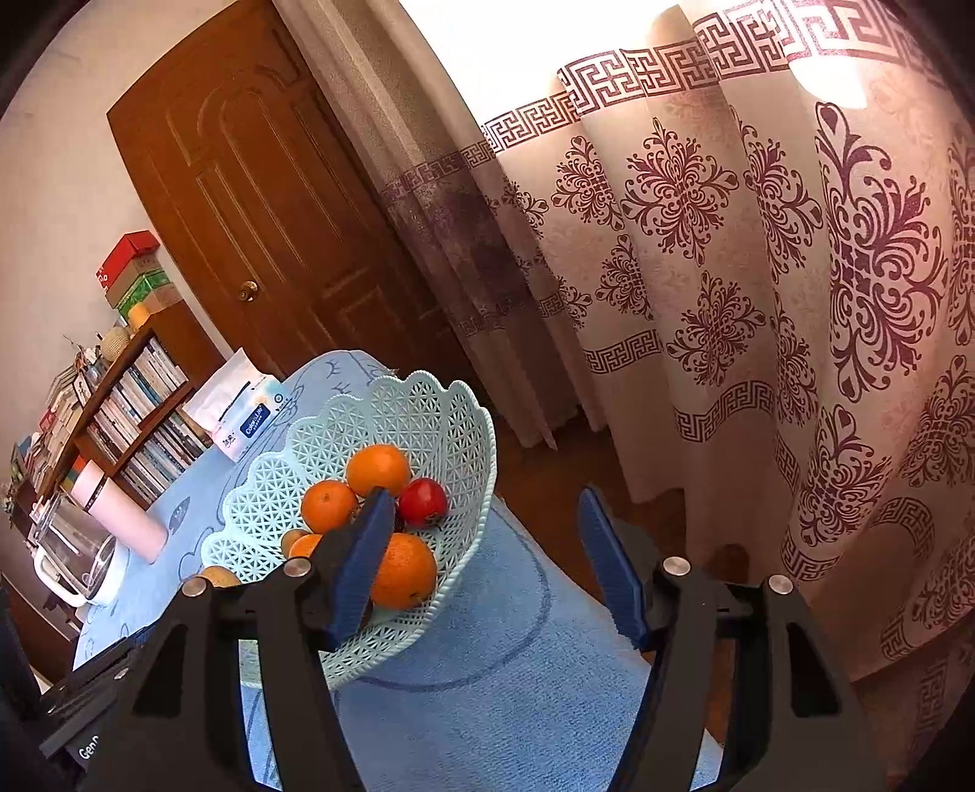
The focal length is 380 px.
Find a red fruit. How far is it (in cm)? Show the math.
Pixel: (421, 501)
Endpoints: (420, 477), (425, 526)
Span in the image = √((425 - 420)² + (526 - 477)²) = 49 px
Actual span ≈ 2.7 cm
Distance from the camera = focal length · actual span / span in the image = 380 · 2.7 / 49 = 20.9 cm
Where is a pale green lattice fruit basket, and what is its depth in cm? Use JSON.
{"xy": [445, 432], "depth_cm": 23.0}
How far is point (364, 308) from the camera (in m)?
1.257
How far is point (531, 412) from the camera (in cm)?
106.6
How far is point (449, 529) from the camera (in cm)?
20.1
